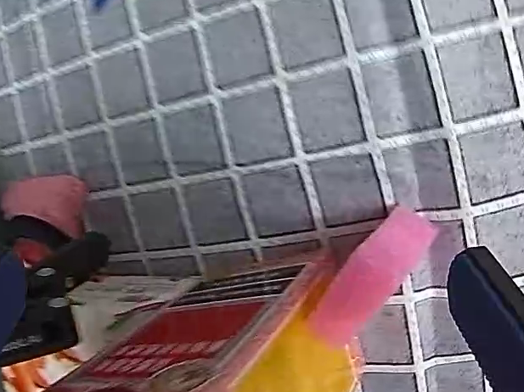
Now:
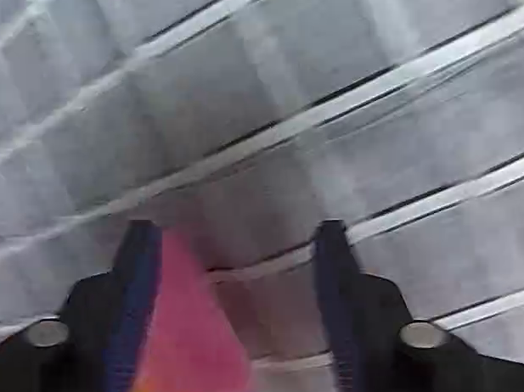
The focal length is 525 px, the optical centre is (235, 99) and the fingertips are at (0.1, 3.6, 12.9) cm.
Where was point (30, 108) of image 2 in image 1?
[285, 56]
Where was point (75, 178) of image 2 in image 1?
[315, 122]
